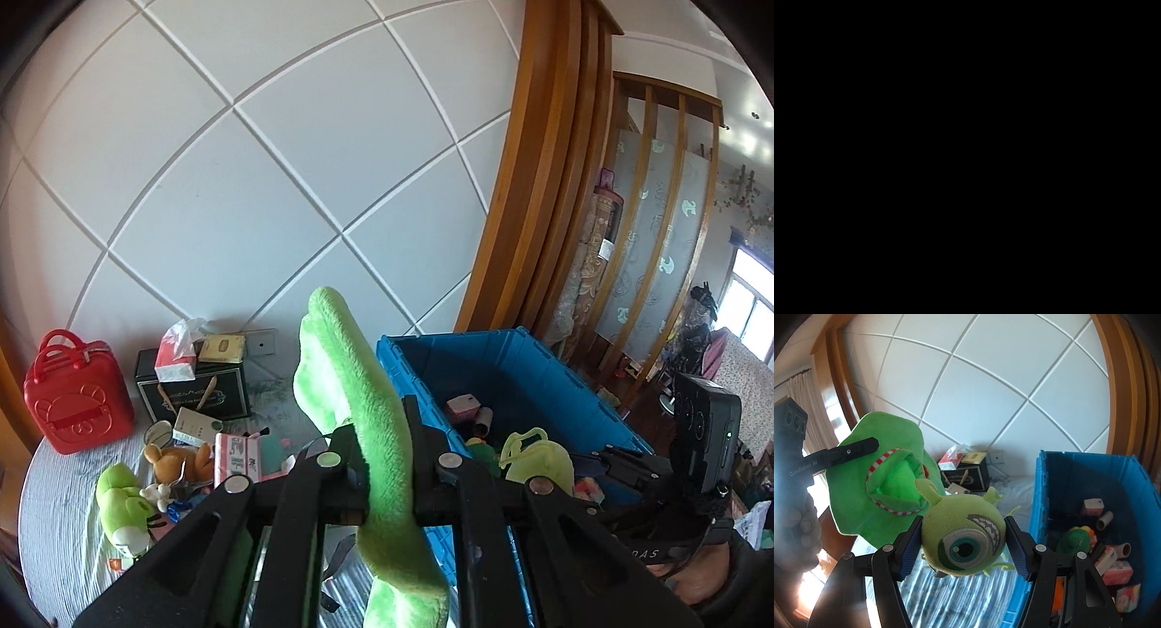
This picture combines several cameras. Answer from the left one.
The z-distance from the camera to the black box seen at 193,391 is 574 millimetres.
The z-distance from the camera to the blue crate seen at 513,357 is 748 millimetres.
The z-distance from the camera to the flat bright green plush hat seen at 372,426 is 87 millimetres.
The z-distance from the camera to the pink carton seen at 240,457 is 462 millimetres.
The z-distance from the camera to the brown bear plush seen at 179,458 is 424 millimetres.
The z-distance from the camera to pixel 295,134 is 533 millimetres.
